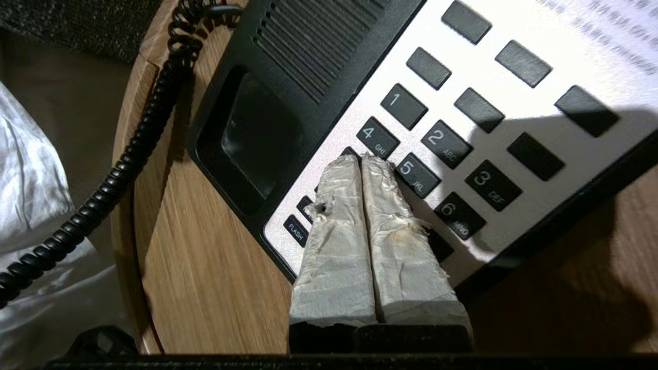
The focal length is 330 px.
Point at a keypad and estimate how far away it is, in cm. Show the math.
Pixel: (417, 175)
Edges: (402, 160), (431, 190)
Size in the image = √((431 − 402)² + (190 − 160)²) = 42 px
Actual size ≈ 1.5 cm
Depth = focal length × actual size ÷ size in the image = 330 × 1.5 ÷ 42 = 11.8 cm
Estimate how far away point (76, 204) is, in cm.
39.5
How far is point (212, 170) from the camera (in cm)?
17.2
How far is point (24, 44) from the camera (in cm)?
32.3
